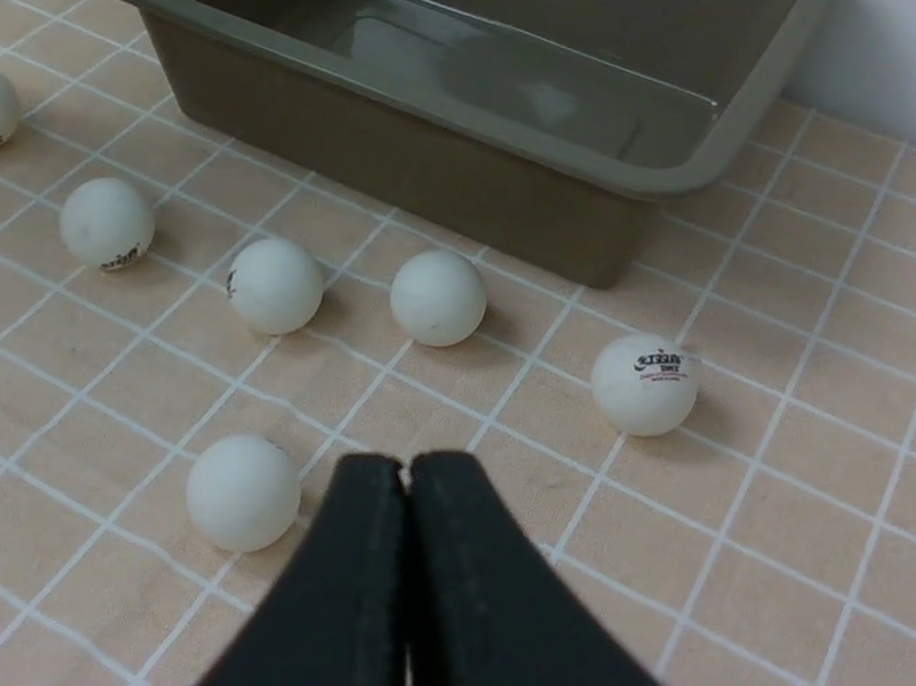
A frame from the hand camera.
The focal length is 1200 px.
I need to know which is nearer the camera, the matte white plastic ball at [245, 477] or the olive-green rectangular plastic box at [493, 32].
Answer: The matte white plastic ball
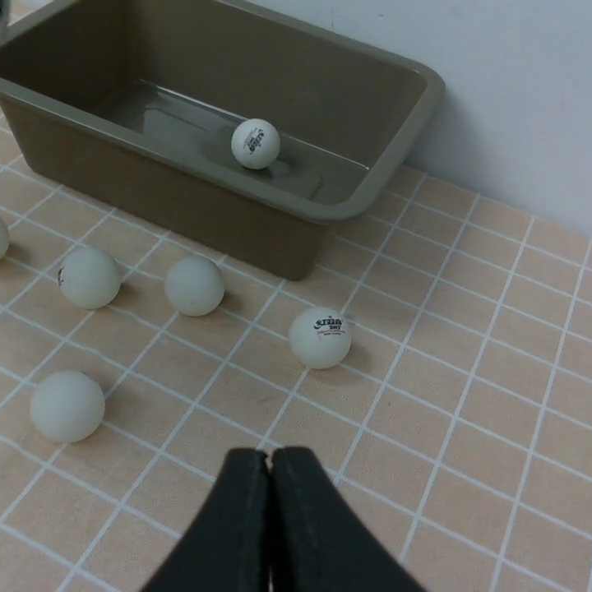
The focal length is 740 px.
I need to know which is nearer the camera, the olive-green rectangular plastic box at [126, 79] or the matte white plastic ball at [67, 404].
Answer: The matte white plastic ball
